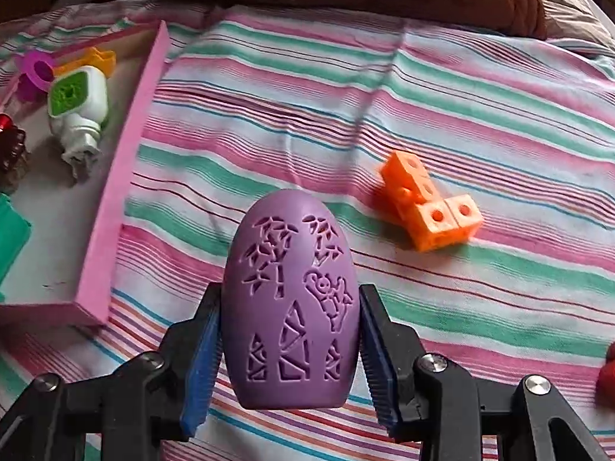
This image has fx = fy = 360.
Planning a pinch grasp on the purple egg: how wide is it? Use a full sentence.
To fit around the purple egg, the fingers should spread 1.6 in.
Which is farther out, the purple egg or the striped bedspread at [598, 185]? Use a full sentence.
From the camera's viewpoint, the farther of the purple egg and the striped bedspread is the striped bedspread.
